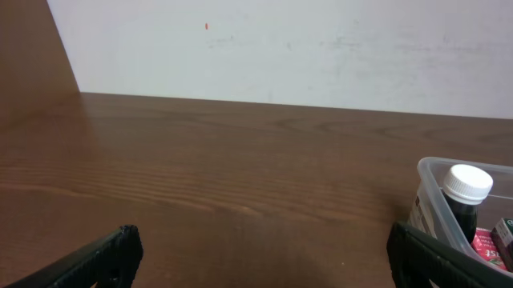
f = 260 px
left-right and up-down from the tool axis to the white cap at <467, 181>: 17.4 centimeters to the right, 5.0 centimeters down.
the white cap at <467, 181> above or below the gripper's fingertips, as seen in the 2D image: Above.
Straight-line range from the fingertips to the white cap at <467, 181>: 21.2 centimeters.
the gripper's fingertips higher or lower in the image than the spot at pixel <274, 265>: Higher.
